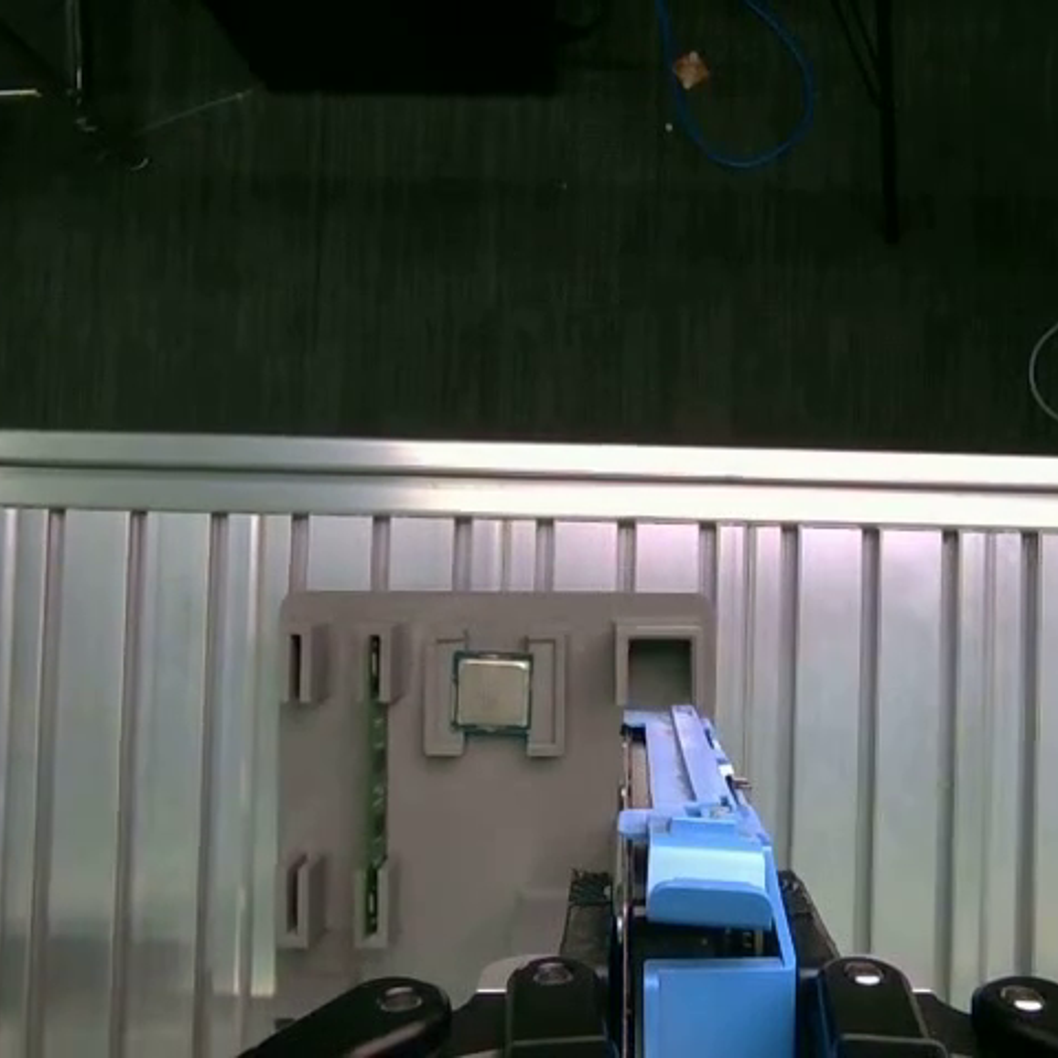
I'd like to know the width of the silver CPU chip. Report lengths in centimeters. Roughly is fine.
Roughly 3 cm.
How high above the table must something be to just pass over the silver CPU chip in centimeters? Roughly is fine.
Roughly 2 cm.
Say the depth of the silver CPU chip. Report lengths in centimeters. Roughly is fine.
Roughly 40 cm.
